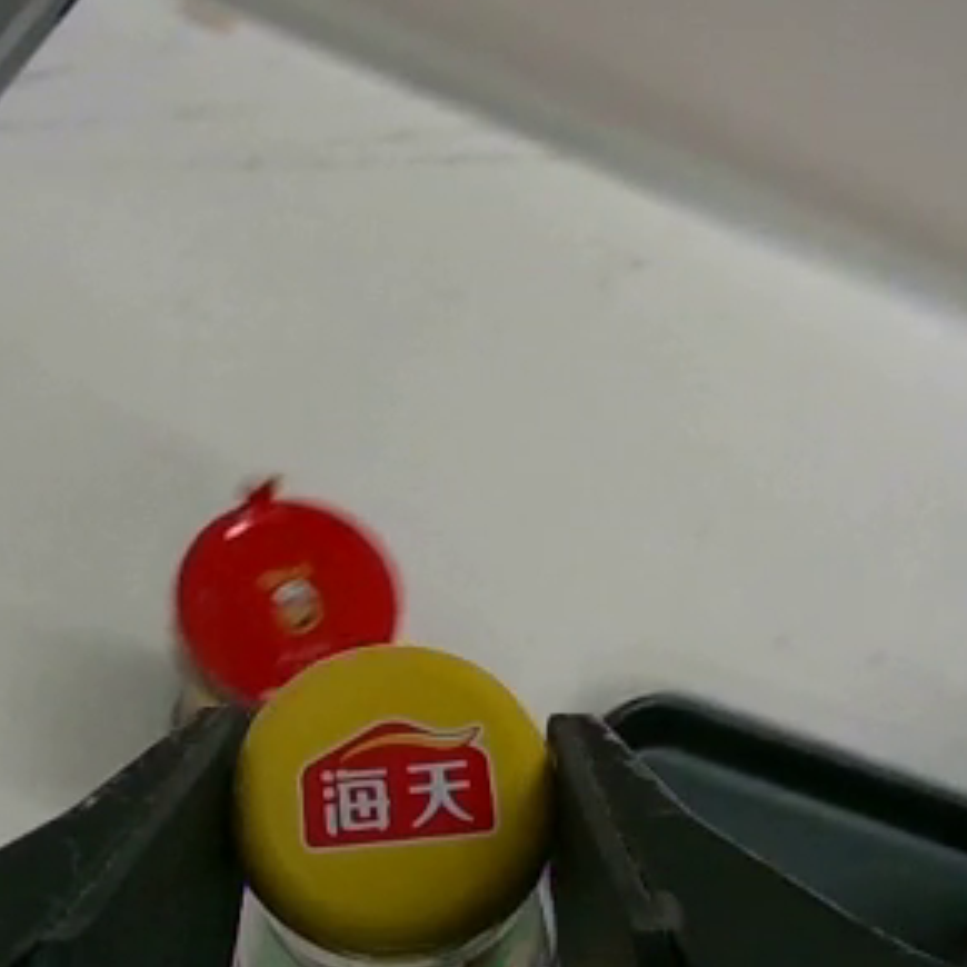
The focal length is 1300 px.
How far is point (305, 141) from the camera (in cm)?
62.1
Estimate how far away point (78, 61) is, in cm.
61.5
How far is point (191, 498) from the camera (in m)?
0.531
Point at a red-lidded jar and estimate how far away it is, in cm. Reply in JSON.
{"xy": [281, 588], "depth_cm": 37.3}
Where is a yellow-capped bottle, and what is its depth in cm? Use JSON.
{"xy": [391, 788], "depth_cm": 12.6}
